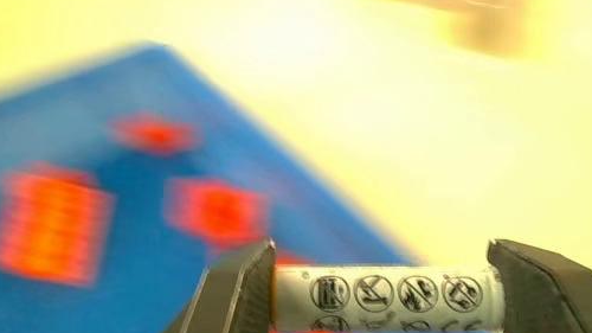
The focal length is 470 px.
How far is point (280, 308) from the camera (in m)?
0.095
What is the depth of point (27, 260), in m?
0.227
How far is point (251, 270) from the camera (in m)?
0.084
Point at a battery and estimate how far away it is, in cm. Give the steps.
Pixel: (388, 299)
Edge pixels: (275, 297), (503, 297)
Apparent size = 503 - 275 = 228 px
True size ≈ 4.6 cm
Distance = focal length · true size / apparent size = 470 · 4.6 / 228 = 9.5 cm
